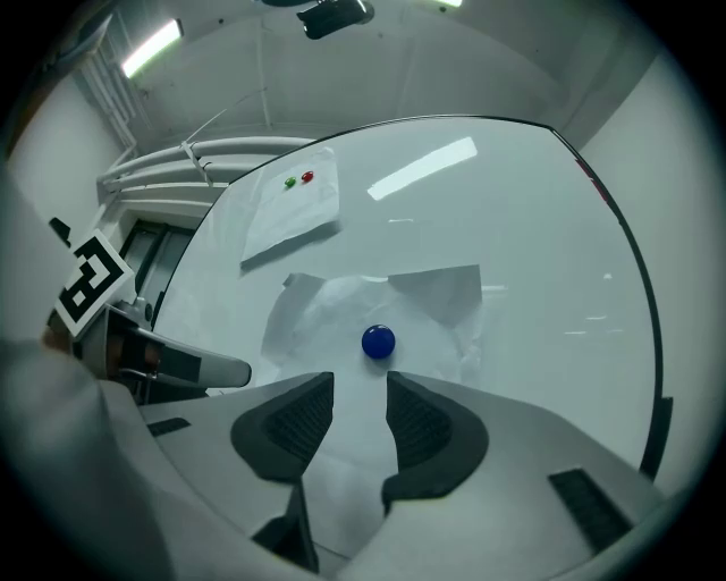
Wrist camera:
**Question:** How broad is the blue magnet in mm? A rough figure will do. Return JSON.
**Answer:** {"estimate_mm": 29}

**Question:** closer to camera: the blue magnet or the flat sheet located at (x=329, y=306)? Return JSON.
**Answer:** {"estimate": "blue magnet"}

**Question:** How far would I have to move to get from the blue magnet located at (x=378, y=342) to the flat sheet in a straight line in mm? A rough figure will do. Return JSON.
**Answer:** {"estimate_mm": 65}

